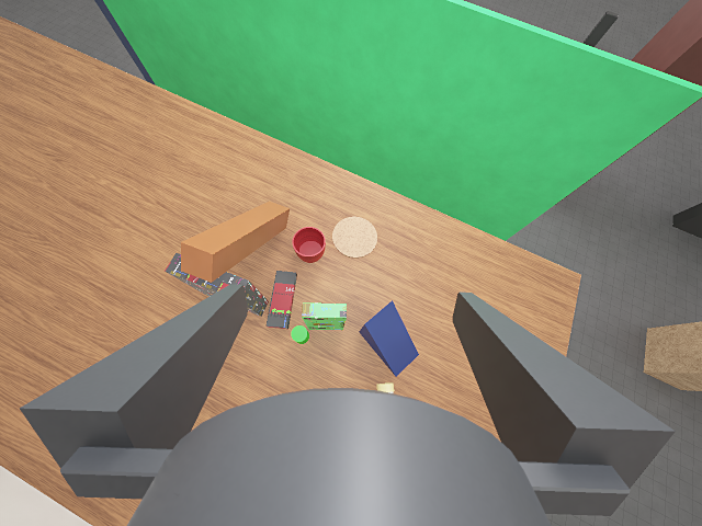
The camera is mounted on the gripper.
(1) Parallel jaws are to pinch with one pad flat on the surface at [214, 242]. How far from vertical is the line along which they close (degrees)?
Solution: 42
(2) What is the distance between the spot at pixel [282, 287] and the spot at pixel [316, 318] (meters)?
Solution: 0.167
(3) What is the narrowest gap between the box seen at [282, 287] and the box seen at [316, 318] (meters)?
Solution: 0.039
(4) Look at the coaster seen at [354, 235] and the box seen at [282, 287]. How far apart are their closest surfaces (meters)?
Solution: 0.104
